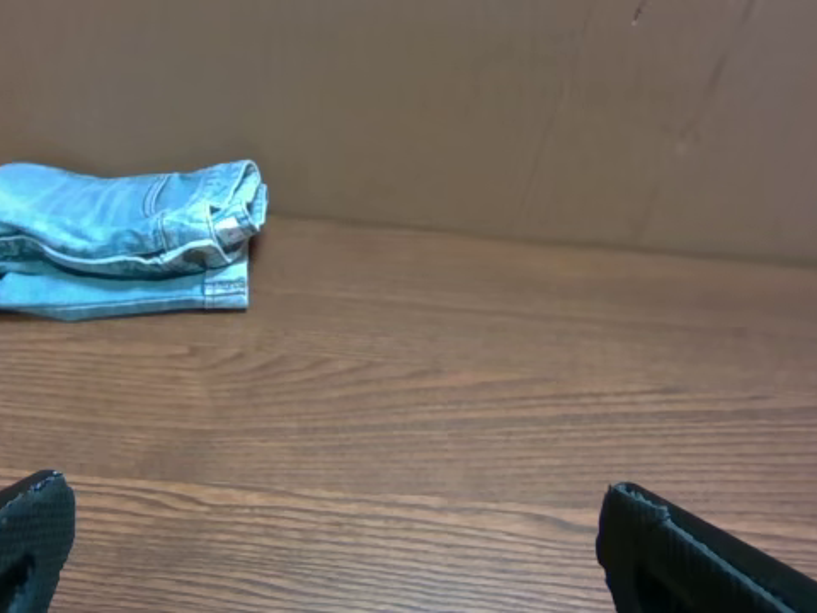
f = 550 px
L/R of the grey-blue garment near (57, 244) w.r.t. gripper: left
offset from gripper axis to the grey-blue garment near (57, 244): 21.3 centimeters to the left, 6.5 centimeters down
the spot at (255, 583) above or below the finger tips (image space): below
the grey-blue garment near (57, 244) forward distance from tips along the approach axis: 31.8 centimeters
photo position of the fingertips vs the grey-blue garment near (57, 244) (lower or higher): lower
